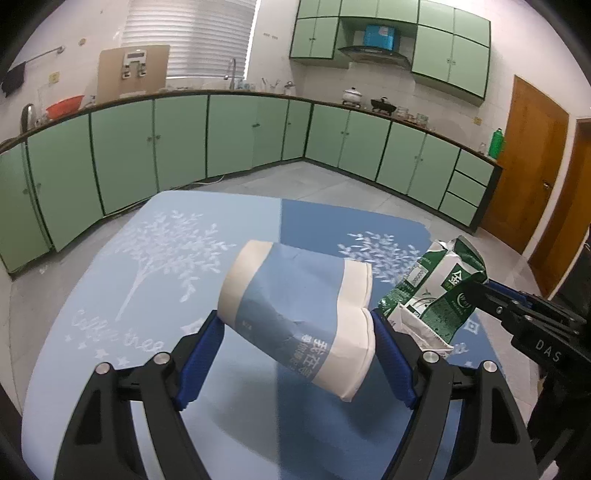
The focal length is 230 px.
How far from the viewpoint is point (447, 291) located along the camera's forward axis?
0.512 feet

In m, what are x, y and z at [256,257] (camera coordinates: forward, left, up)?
(0.109, 0.019, -0.003)

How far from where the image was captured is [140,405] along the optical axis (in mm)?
119

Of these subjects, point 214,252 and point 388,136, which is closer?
point 214,252

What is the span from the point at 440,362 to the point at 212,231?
12.62 inches

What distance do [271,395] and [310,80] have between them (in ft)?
11.10

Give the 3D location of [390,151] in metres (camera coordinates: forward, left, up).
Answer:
(1.930, -0.935, 0.978)

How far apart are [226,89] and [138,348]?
2.25 meters

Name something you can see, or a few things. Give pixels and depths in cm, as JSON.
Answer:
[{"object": "crushed paper cup", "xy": [296, 318], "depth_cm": 9.4}, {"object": "wrapper", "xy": [436, 292], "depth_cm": 16.1}, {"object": "table", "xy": [111, 332], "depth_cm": 16.1}]

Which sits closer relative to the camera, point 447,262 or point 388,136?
point 447,262

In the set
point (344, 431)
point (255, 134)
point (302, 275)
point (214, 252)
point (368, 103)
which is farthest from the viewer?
point (368, 103)

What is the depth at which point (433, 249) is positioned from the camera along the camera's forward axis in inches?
6.90

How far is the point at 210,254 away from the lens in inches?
11.03

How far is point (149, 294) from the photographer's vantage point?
0.696 ft

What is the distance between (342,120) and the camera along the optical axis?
207.3 centimetres

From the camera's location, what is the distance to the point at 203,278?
24.7cm

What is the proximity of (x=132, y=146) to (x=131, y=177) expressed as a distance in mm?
209

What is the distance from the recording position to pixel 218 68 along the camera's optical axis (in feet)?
5.11
